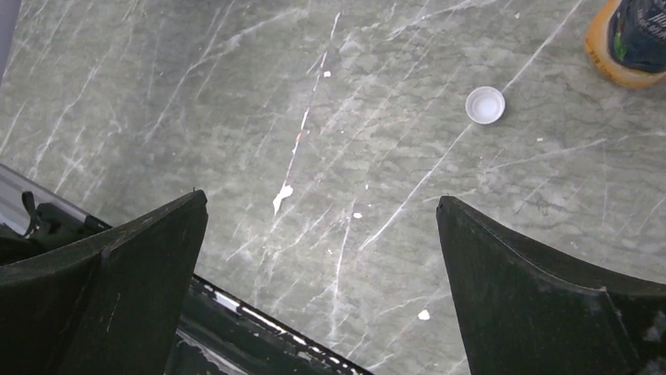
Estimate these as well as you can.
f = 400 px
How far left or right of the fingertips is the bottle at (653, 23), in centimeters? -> right: 16.9 cm
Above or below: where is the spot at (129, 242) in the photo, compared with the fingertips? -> below
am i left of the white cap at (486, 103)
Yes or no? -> yes
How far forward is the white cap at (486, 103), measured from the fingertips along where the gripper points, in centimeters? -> 16.9 cm
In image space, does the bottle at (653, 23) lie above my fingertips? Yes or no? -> yes
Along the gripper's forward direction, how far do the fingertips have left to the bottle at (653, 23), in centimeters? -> 10.0 cm
